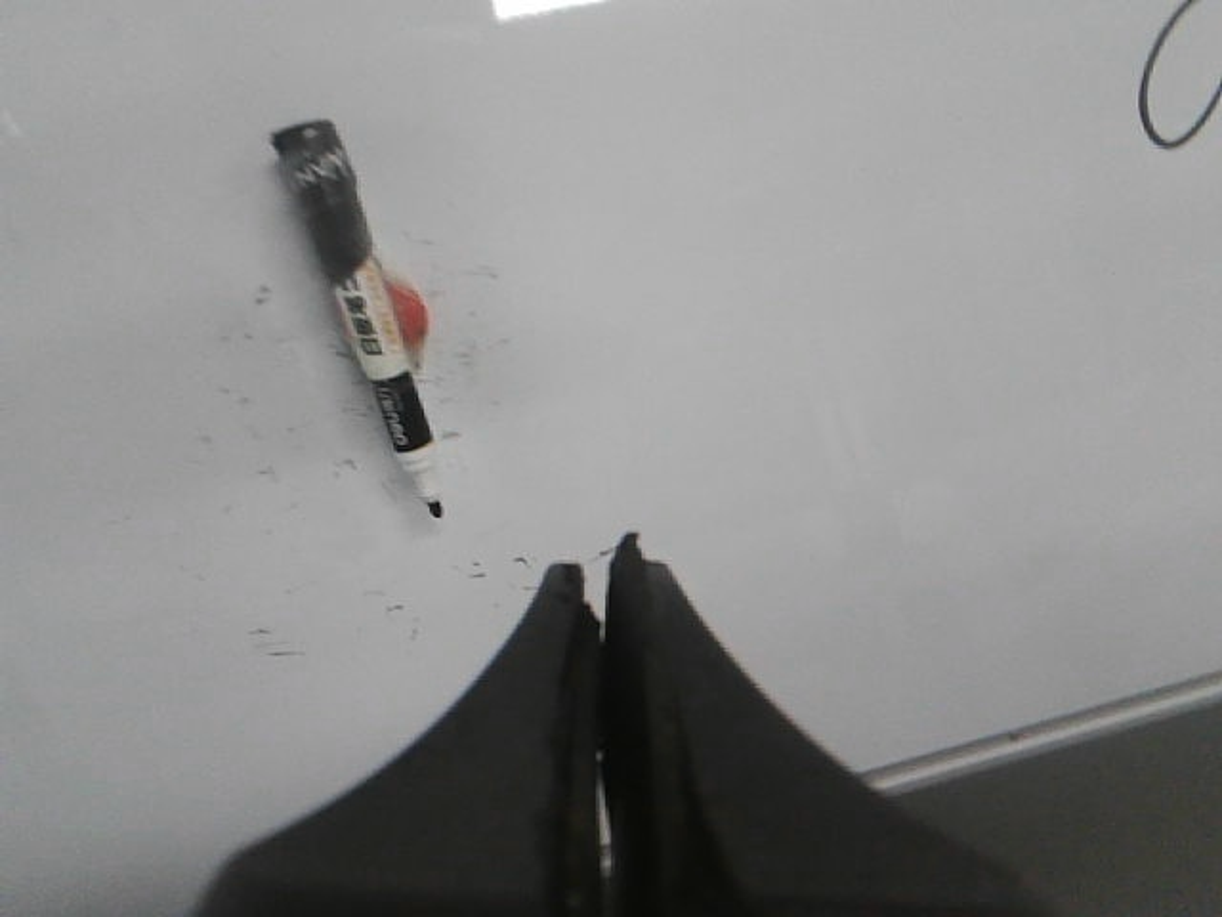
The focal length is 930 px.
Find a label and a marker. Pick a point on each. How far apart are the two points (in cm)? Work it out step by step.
Label: at (367, 310), depth ≈ 30.7 cm
Marker: at (316, 167), depth ≈ 28.6 cm
Offset in the image plane ≈ 4.2 cm
Depth offset = 30.7 − 28.6 = 2.1 cm
Total distance = √(offset in the image plane² + depth offset²) = √(4.2² + 2.1²) = 4.7 cm
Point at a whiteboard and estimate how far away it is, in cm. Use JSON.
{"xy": [825, 297], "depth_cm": 36.0}
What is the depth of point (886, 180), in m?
0.346
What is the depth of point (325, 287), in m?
0.328
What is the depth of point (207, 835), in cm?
40.4
